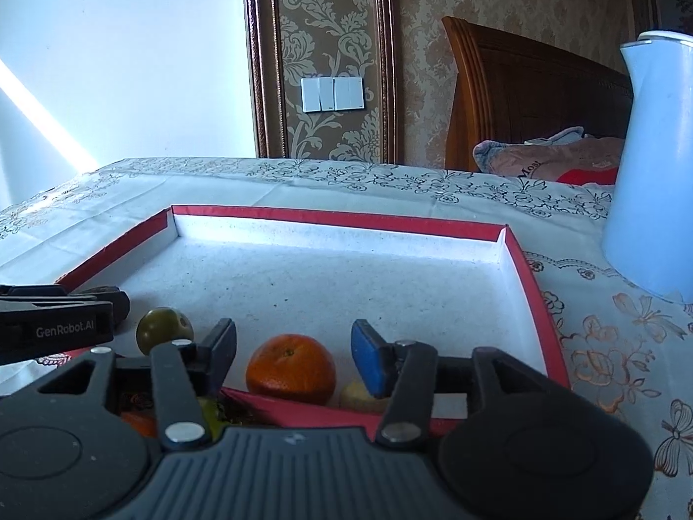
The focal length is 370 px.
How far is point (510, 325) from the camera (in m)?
0.208
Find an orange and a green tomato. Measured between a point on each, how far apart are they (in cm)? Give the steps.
Orange: at (292, 366), depth ≈ 16.0 cm
Green tomato: at (159, 325), depth ≈ 19.6 cm
Gap across the image ≈ 7.6 cm
Depth gap = 19.6 - 16.0 = 3.6 cm
Distance = √(gap across the image² + depth gap²) = √(7.6² + 3.6²) = 8.4 cm
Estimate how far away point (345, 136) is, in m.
0.979
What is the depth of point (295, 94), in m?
0.894
